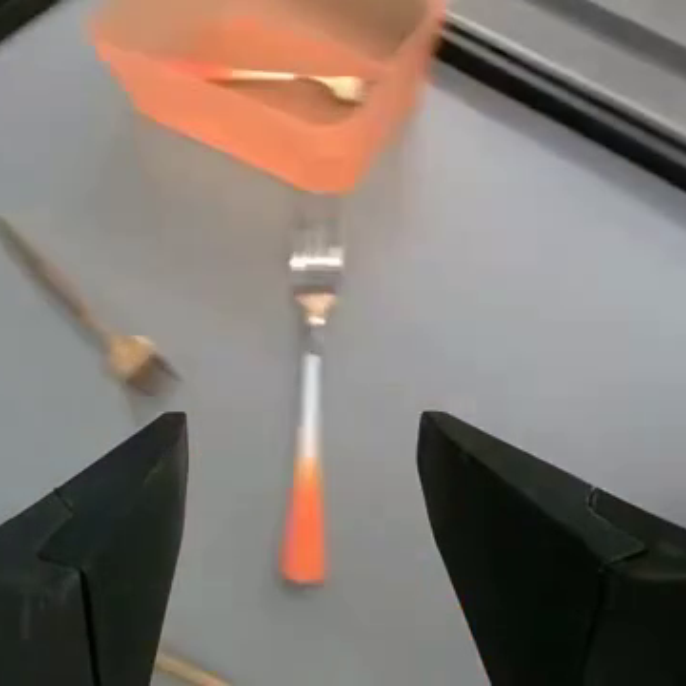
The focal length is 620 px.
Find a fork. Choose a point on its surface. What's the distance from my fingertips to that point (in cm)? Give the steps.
Where the fingertips would meet: at (319, 441), depth ≈ 10.9 cm
Fork: at (315, 263), depth ≈ 35.1 cm
Forward = object depth − fingertip depth = 35.1 − 10.9 = 24.2 cm
Right of the fingertips ≈ 2.1 cm
Down from the fingertips ≈ -5.9 cm
Straight-line distance = √(forward² + right² + down²) = √(24.2² + 2.1² + (-5.9)²) = 25.0 cm
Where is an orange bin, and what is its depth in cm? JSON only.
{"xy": [307, 136], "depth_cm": 32.0}
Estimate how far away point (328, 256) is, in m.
0.35
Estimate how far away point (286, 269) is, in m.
0.35
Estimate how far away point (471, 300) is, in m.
0.33
